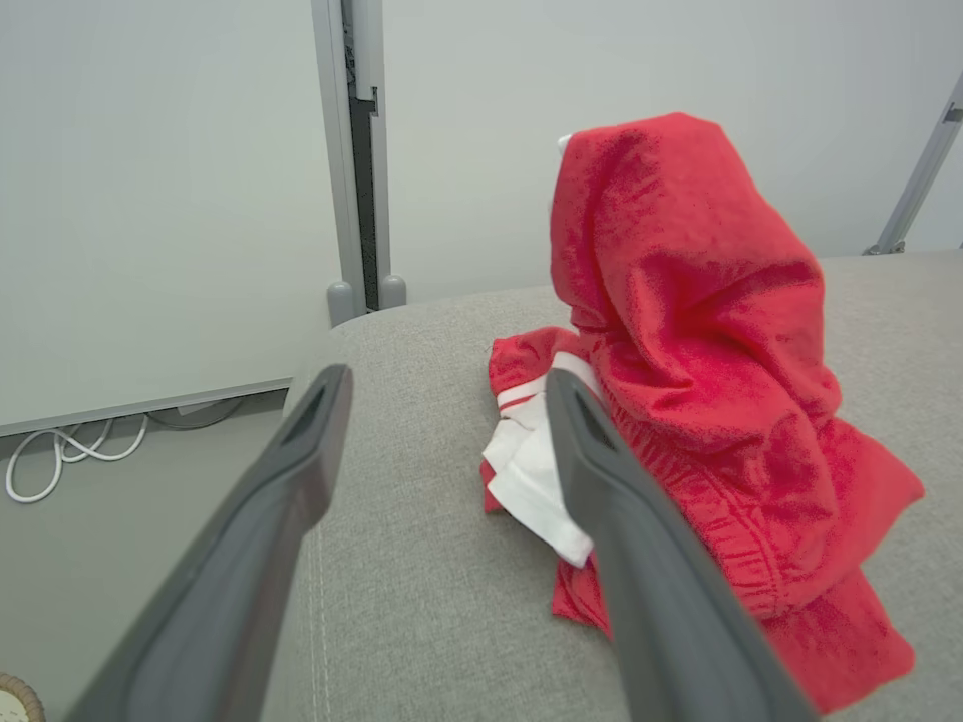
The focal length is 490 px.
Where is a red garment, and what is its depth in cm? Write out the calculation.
Position in the image: (685, 274)
Edges: (615, 127), (875, 686)
Apparent size = sqrt((875 - 615)^2 + (686 - 127)^2) = 617 px
Real size ≈ 19.9 cm
Distance from the camera = focal length * real size / apparent size = 490 * 19.9 / 617 = 15.8 cm
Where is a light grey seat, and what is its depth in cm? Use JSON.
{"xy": [422, 633], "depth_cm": 22.0}
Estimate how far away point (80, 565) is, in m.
0.612
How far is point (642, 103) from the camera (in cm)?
70.8
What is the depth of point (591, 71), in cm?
66.0
